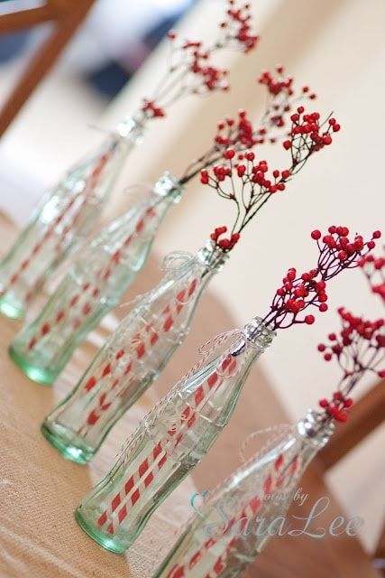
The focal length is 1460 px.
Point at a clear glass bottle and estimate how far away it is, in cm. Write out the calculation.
Pixel: (170, 441)
Edge pixels: (93, 538), (262, 325)
Span in the image = √((262 - 93)² + (538 - 325)²) = 272 px
Physical span ≈ 23.4 cm
Distance = focal length × physical span / span in the image = 1460 × 23.4 / 272 = 125.6 cm
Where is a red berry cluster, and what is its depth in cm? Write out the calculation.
Pixel: (249, 176)
Edge pixels: (202, 183), (314, 149)
Span in the image = √((314 - 202)² + (183 - 149)²) = 117 px
Physical span ≈ 10.2 cm
Distance = focal length × physical span / span in the image = 1460 × 10.2 / 117 = 127.3 cm
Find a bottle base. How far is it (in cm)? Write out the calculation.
Pixel: (66, 443)
Edge pixels: (41, 424), (89, 461)
Span in the image = √((89 - 41)² + (461 - 424)²) = 61 px
Physical span ≈ 5.7 cm
Distance = focal length × physical span / span in the image = 1460 × 5.7 / 61 = 136.4 cm
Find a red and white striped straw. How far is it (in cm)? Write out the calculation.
Pixel: (160, 451)
Edge pixels: (103, 525), (233, 358)
Span in the image = √((233 - 103)² + (525 - 358)²) = 212 px
Physical span ≈ 18.2 cm
Distance = focal length × physical span / span in the image = 1460 × 18.2 / 212 = 125.3 cm
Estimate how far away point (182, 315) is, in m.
1.374
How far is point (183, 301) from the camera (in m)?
1.363
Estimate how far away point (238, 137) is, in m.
1.478
